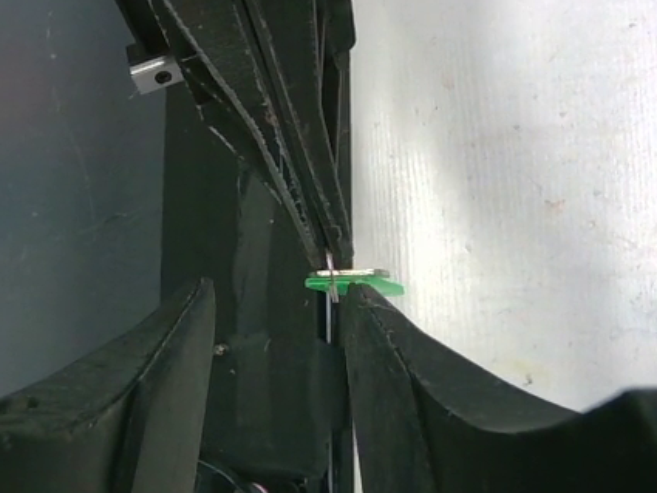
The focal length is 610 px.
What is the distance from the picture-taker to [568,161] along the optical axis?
0.359 meters

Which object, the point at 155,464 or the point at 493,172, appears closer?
the point at 155,464

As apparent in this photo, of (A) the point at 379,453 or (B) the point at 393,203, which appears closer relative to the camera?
(A) the point at 379,453

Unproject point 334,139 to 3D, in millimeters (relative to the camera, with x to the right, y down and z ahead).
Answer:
(2, -34, 195)

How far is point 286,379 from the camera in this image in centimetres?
41.8

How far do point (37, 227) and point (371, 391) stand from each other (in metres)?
0.499

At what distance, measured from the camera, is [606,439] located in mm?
38

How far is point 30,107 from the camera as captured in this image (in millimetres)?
548

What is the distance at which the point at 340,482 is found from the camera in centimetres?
39.7

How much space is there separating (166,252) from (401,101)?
0.212 m

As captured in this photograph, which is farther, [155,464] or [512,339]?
[512,339]

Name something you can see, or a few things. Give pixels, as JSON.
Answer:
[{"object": "green key", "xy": [356, 280]}]

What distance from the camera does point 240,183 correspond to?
44.6 cm

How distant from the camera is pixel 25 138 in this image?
0.547 metres

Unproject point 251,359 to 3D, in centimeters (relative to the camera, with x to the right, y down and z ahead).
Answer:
(-5.5, 7.9, 42.9)

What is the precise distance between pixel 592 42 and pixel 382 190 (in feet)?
0.497

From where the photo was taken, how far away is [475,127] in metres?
0.382

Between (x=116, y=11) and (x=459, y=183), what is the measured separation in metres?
0.342
